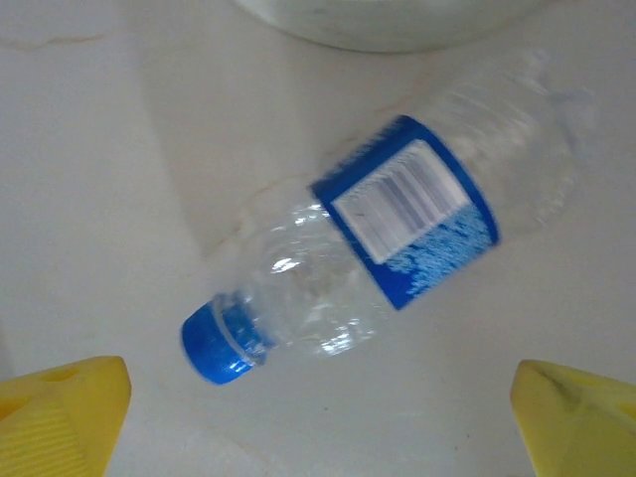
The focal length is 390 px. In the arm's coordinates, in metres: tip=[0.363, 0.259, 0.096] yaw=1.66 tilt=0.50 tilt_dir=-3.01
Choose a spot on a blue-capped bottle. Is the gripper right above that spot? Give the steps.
Blue-capped bottle: at (464, 174)
Spot straight below the gripper: (323, 333)
Offset right in the image: about 0.041 m
Offset up in the image: about 0.054 m
Image right, in the arm's axes = (cos(yaw), sin(yaw)) = (cos(1.66), sin(1.66)) = (-0.089, 0.996)
Image up, in the arm's axes = (-sin(yaw), cos(yaw)) = (-0.996, -0.089)
Move = offset right * image right + offset up * image up = 0.041 * (-0.089, 0.996) + 0.054 * (-0.996, -0.089) = (-0.057, 0.036) m
New position = tip + move = (0.363, 0.259) + (-0.057, 0.036) = (0.306, 0.295) m
Length of the move = sqrt((-0.057)^2 + 0.036^2) = 0.067 m
Lined up (within 0.02 m)? 0.067 >= 0.02, so no
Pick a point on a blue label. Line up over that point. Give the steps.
Blue label: at (402, 201)
Spot straight below the gripper: (323, 333)
Offset right in the image: about 0.023 m
Offset up in the image: about 0.046 m
Image right, in the arm's axes = (cos(yaw), sin(yaw)) = (cos(1.66), sin(1.66)) = (-0.089, 0.996)
Image up, in the arm's axes = (-sin(yaw), cos(yaw)) = (-0.996, -0.089)
Move = offset right * image right + offset up * image up = 0.023 * (-0.089, 0.996) + 0.046 * (-0.996, -0.089) = (-0.048, 0.019) m
New position = tip + move = (0.363, 0.259) + (-0.048, 0.019) = (0.315, 0.278) m
Length of the move = sqrt((-0.048)^2 + 0.019^2) = 0.052 m
Lined up before moving (within 0.02 m)? 0.052 >= 0.02, so no
